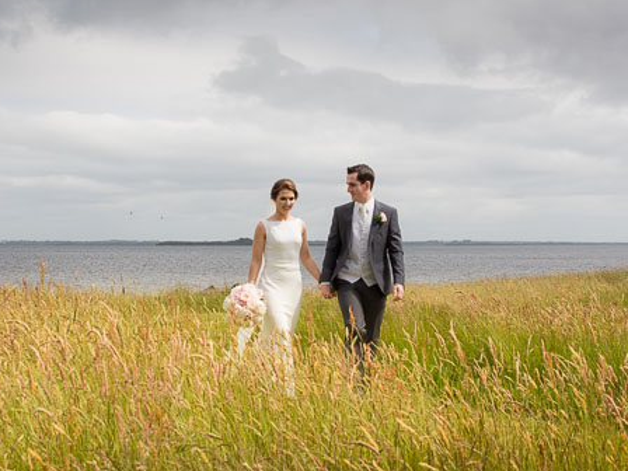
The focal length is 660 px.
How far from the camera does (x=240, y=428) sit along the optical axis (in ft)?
11.4

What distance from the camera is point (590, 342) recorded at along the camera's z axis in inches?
304

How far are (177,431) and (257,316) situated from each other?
10.6 feet

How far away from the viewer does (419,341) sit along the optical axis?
8.75 m

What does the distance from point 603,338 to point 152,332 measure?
4.96 metres

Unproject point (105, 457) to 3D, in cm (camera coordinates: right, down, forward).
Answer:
(-89, 96, 272)

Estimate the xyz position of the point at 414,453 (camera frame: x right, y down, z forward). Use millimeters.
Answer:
(468, 1073, 3413)

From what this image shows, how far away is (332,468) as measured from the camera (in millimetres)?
3190

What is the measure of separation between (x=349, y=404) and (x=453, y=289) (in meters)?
20.9

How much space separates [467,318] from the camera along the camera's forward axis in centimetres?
1009

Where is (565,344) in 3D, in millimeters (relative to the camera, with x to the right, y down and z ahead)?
(2596, 1162, 7734)

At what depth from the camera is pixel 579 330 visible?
25.1 ft

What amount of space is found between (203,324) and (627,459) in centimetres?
558

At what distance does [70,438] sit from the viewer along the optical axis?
3.09 m

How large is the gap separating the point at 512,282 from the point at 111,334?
24430mm

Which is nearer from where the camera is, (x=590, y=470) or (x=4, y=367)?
(x=590, y=470)

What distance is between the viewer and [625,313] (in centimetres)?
1042

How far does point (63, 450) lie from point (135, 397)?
18.7 inches

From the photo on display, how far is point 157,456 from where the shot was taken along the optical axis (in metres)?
2.89

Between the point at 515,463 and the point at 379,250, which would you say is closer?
the point at 515,463

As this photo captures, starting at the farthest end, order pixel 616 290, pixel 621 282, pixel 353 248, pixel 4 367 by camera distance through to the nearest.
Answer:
pixel 621 282 → pixel 616 290 → pixel 353 248 → pixel 4 367

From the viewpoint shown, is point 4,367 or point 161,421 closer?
point 161,421

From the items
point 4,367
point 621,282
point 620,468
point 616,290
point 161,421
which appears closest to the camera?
point 161,421
